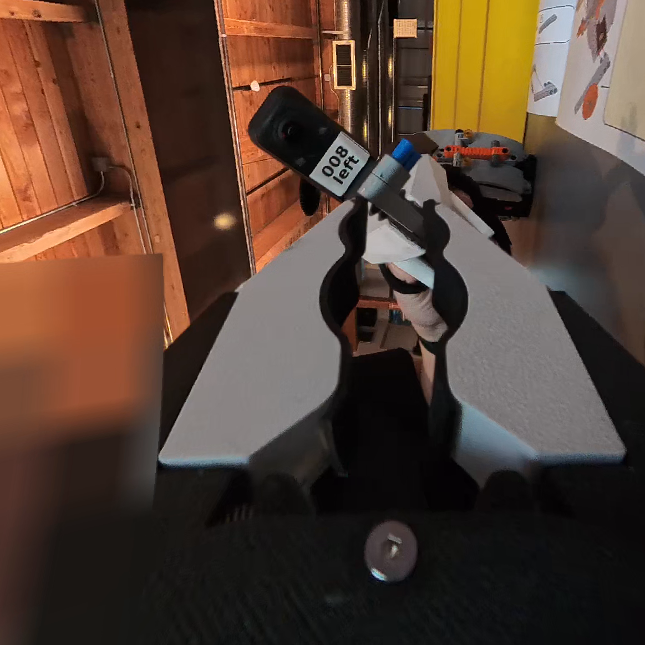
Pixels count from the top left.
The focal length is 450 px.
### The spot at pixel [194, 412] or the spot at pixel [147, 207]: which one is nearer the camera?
The spot at pixel [194, 412] sits closer.

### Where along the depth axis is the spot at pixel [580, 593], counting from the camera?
The depth is 4.9 centimetres.

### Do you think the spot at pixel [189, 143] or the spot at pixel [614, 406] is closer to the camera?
The spot at pixel [614, 406] is nearer the lens.

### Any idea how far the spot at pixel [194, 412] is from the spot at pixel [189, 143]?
It's about 352.1 centimetres.

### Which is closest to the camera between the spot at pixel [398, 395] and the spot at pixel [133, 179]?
That's the spot at pixel [398, 395].

